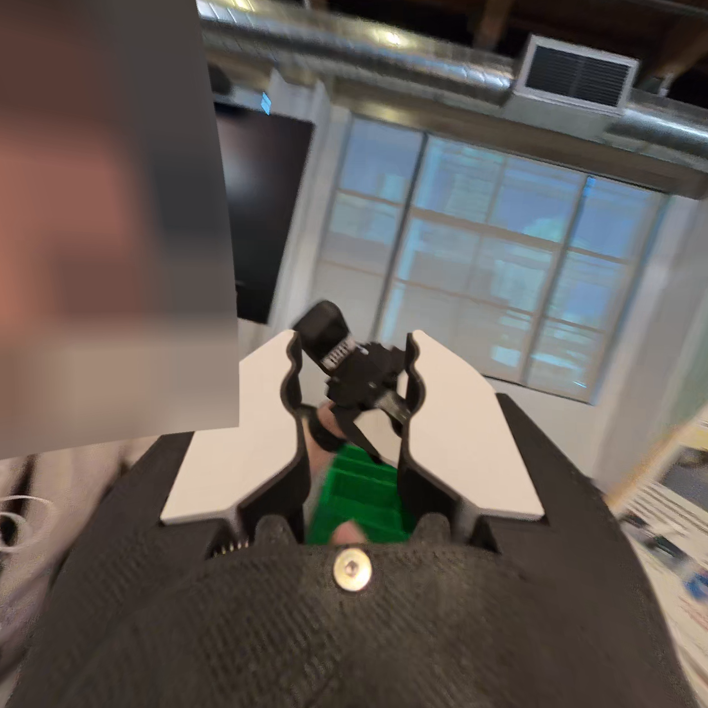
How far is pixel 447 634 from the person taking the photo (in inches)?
1.73

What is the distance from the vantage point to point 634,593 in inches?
2.01

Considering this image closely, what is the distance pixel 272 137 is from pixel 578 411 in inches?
133.59

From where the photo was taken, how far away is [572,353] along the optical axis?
3.041m

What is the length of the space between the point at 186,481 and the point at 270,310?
1.486 m

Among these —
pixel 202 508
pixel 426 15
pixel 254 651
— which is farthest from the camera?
pixel 426 15

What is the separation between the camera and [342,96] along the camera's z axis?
270.4 centimetres

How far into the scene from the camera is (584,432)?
306.8 centimetres

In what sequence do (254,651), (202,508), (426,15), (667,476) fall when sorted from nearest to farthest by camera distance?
(254,651)
(202,508)
(667,476)
(426,15)

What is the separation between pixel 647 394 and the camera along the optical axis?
275.1 centimetres

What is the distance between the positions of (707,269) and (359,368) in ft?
12.046

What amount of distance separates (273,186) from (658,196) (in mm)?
3494

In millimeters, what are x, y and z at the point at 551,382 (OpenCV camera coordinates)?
(1940, 270, 3084)

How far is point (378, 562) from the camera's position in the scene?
5.2cm

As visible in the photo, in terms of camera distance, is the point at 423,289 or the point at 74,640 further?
the point at 423,289

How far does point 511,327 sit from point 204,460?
3.368m

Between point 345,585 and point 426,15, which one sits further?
point 426,15

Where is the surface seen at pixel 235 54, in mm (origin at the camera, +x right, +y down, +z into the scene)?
(-936, -2377, 2471)

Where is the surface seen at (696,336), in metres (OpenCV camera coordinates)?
(2.748, -0.147, 2.496)

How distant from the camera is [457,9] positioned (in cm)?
229.9

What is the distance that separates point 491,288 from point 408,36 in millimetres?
1994

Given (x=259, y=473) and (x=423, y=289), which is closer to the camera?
(x=259, y=473)

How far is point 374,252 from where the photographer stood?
3021 mm
